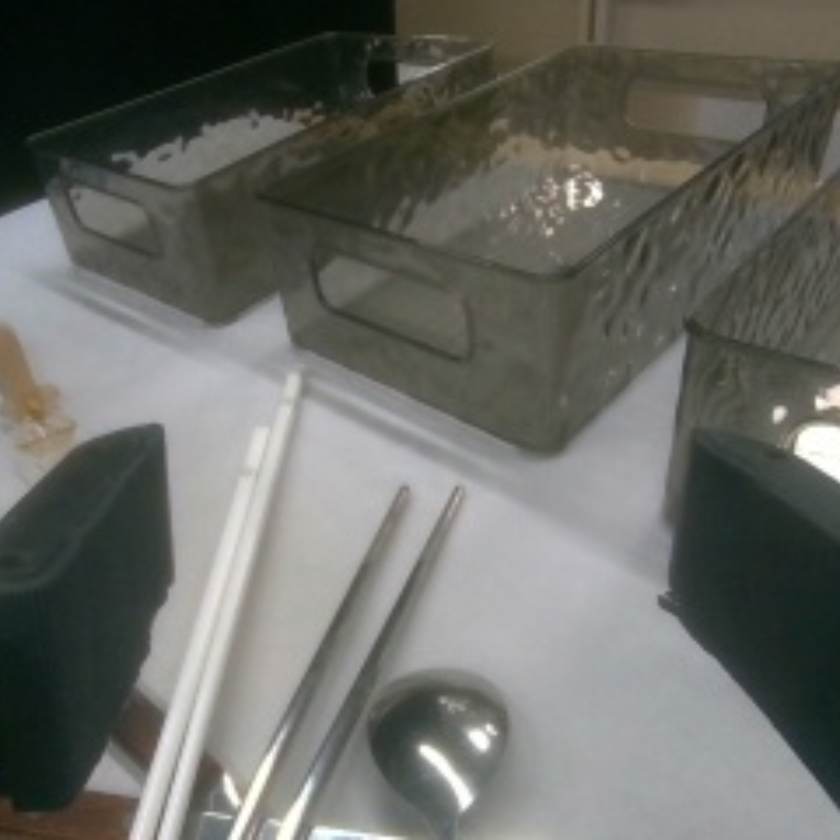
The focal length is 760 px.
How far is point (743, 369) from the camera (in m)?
0.20
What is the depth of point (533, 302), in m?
0.24
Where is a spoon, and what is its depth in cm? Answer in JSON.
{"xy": [439, 715], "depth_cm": 20.1}
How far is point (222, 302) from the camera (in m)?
0.39
